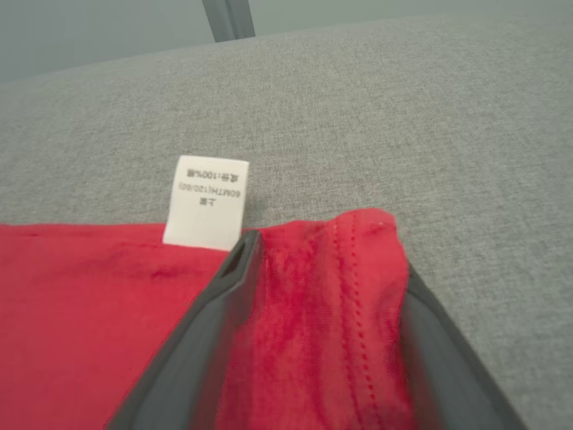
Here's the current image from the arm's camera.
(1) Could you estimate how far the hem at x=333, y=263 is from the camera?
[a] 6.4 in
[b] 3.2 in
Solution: b
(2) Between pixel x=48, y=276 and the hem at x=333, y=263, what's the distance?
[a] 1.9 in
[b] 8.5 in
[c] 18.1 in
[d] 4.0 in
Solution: d
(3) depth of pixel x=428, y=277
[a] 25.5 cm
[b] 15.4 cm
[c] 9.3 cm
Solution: c
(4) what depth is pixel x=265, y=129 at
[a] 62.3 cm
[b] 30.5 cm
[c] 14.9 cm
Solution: c
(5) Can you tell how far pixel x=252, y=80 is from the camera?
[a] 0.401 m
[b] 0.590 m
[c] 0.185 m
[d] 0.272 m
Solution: c
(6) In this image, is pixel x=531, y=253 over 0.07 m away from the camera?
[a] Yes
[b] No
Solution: a
